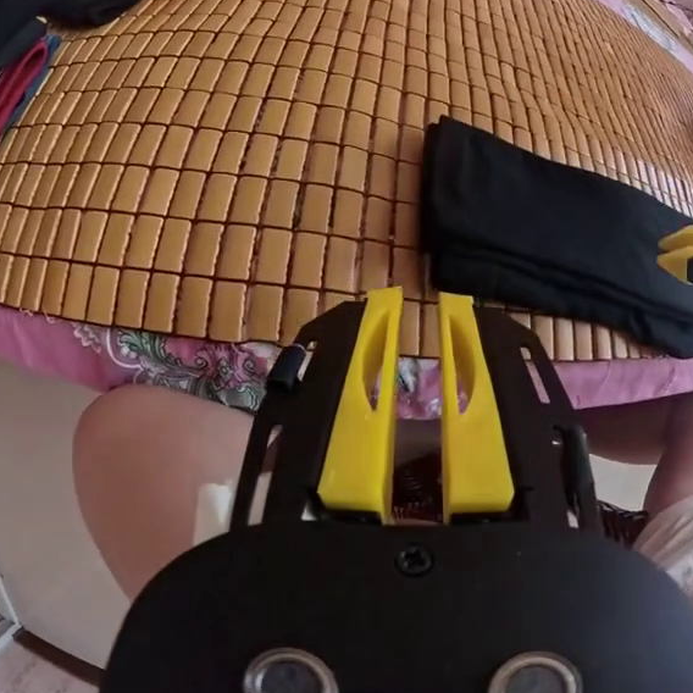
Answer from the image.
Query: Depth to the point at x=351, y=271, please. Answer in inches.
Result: 10.9 inches.
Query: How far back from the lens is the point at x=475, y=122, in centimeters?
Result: 31.2 centimeters.
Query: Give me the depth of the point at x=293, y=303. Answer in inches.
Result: 10.5 inches.
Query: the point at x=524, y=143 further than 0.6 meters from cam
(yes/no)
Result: No.
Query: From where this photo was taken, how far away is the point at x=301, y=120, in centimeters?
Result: 28.5 centimeters.
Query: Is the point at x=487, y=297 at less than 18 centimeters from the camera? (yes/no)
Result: No.
